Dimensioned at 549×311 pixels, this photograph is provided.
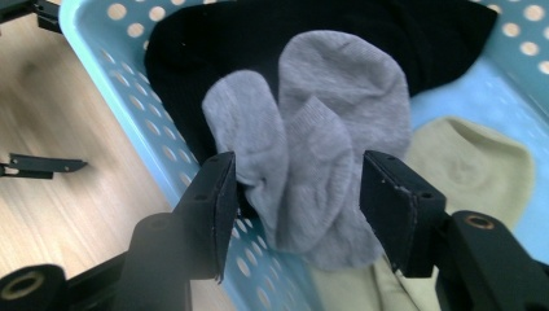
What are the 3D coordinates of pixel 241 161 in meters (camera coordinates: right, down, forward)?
(-0.017, 0.003, 0.151)

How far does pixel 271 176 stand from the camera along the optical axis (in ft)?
0.495

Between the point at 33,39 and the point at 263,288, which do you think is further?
the point at 33,39

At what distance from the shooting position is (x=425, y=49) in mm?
171

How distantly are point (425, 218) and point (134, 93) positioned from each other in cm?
13.4

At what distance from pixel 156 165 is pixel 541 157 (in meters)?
0.224

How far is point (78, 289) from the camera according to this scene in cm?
5.8

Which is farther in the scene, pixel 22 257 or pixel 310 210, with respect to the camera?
pixel 22 257

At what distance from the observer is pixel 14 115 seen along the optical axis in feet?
0.704

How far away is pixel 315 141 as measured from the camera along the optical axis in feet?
0.529

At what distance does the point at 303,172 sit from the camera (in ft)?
0.525

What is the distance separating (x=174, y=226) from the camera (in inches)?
2.60

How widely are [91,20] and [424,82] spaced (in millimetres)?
184

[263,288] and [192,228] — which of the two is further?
[263,288]

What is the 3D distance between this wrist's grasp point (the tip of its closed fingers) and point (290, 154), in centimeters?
5.2

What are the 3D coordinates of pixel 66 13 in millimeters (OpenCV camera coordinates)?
(-94, -64, 127)

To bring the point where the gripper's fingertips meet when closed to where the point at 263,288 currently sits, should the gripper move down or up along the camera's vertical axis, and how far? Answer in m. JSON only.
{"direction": "down", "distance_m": 0.052}

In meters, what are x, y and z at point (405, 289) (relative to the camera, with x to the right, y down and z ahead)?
(0.074, 0.075, 0.157)

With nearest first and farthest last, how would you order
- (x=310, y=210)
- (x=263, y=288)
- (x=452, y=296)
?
(x=452, y=296) → (x=263, y=288) → (x=310, y=210)

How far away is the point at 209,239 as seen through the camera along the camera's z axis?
72 mm

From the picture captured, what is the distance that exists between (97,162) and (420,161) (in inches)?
8.78

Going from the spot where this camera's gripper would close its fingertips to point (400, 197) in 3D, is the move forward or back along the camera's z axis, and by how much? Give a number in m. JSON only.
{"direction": "back", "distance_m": 0.038}

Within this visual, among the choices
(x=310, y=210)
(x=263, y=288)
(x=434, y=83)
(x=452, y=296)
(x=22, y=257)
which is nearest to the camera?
(x=452, y=296)

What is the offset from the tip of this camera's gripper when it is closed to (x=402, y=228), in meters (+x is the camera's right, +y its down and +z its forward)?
(0.025, 0.013, -0.037)

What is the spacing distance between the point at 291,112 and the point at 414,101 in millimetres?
83

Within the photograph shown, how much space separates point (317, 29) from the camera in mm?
188

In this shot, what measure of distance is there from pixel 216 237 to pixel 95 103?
0.194 meters
